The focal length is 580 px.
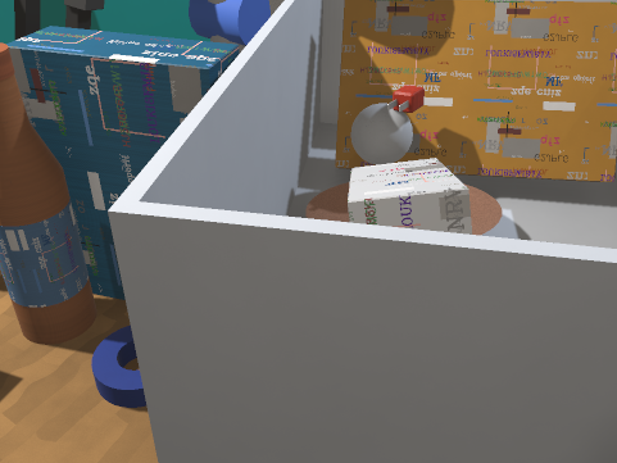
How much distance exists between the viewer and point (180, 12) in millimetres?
950

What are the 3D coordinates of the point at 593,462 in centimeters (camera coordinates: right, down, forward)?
(13.3, 10.7, 27.3)

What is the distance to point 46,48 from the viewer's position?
40.3 centimetres

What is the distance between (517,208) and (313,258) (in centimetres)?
48.2

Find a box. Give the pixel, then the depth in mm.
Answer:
(491,82), 640 mm

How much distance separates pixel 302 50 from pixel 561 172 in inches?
12.35

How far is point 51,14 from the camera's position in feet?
2.482

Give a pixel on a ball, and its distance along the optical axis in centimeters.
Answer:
[381,135], 59.6 centimeters

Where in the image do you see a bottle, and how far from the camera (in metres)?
(26, 204), 0.403 metres

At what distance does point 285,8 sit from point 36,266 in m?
0.300

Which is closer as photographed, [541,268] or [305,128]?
[541,268]

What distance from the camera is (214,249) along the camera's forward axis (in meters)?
0.237

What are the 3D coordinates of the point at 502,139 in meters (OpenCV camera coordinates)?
(0.216, -0.103, 0.643)

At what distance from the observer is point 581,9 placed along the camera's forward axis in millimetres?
621

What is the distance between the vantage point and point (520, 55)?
63.3cm

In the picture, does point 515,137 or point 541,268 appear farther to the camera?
point 515,137

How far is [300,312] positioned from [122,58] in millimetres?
238

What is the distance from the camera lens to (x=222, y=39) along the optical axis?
2.668ft

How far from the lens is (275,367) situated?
0.888 ft
